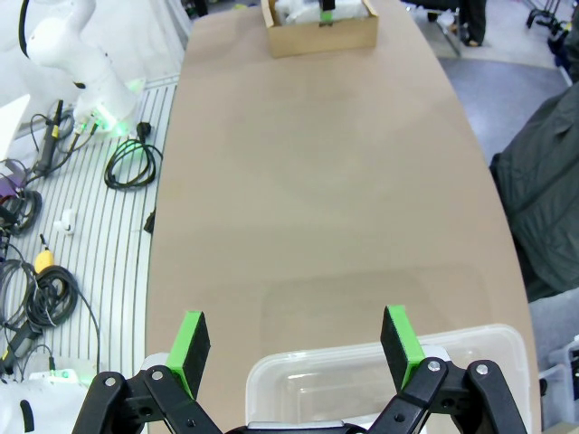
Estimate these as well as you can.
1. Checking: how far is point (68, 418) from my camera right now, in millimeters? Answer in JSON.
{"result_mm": 453}
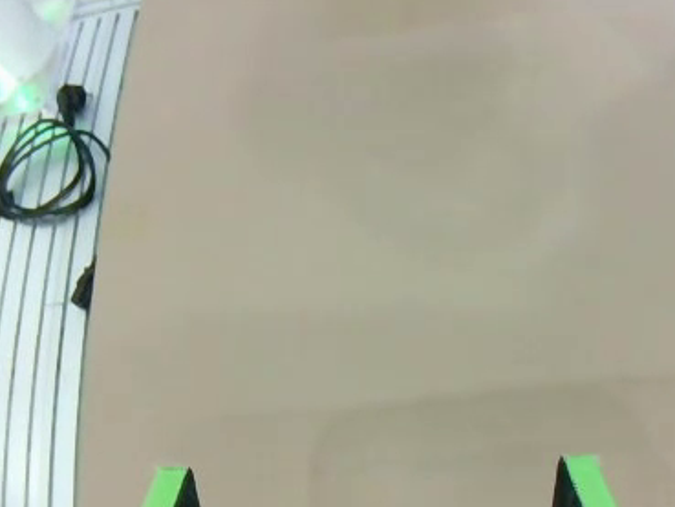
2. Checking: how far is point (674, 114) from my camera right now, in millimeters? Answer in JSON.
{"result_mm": 548}
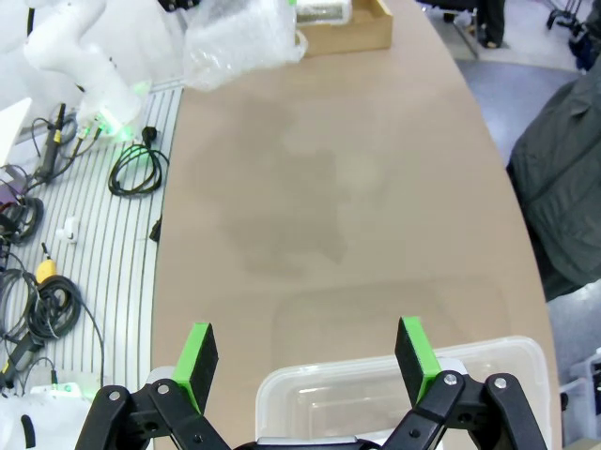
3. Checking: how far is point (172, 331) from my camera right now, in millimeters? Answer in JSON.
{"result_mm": 466}
